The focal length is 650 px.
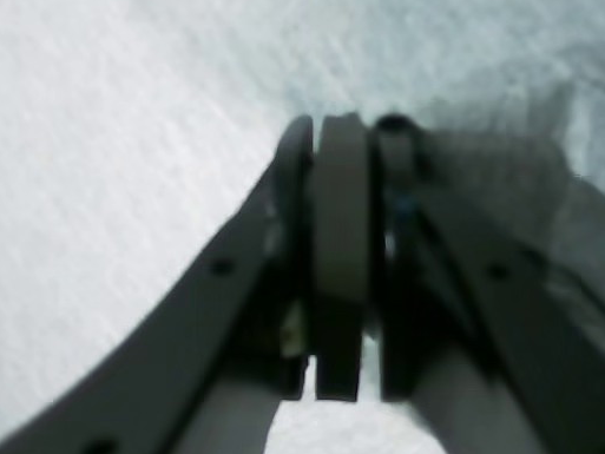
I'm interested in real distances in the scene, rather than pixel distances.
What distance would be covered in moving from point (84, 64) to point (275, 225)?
125 millimetres

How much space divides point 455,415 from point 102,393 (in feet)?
0.145

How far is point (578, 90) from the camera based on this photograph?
0.110 meters

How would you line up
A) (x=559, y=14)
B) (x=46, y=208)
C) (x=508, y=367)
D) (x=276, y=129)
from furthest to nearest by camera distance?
(x=46, y=208) > (x=276, y=129) > (x=559, y=14) > (x=508, y=367)

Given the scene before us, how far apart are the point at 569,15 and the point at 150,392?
0.090 metres

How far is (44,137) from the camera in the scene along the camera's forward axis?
21.6 cm

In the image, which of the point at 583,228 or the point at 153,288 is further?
the point at 153,288

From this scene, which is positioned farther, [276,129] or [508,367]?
[276,129]

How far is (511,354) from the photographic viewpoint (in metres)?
0.068

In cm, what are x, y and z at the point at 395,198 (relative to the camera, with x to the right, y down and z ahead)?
(1.4, -0.4, 9.7)

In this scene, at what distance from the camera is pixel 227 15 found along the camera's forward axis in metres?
0.154

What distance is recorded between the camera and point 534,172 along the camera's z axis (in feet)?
0.392

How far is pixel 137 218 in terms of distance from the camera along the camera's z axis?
0.200 m

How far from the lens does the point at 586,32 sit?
0.106m

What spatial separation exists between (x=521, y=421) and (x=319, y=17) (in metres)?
0.101

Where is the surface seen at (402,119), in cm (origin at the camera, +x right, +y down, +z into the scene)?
(2.1, -2.2, 13.4)

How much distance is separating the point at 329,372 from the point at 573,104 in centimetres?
6.4

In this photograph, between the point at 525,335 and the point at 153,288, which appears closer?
the point at 525,335

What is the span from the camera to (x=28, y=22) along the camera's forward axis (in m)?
0.202

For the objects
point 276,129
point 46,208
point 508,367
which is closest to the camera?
point 508,367

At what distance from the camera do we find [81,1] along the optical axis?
0.184 metres

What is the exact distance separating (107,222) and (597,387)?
173 mm

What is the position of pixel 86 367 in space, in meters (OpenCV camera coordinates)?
(-0.080, 0.052, 0.249)
